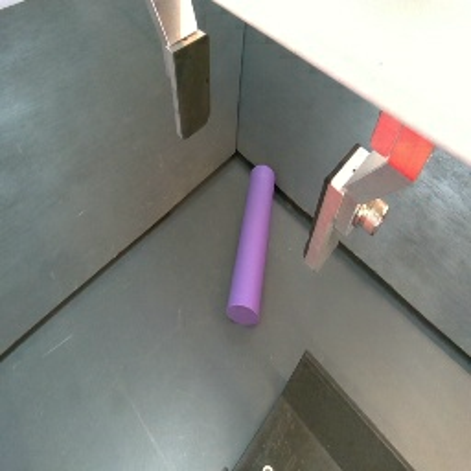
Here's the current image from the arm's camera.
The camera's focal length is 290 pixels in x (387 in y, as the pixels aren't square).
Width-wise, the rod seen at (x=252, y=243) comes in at 3.0 centimetres.
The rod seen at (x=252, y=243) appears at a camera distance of 30.9 centimetres.
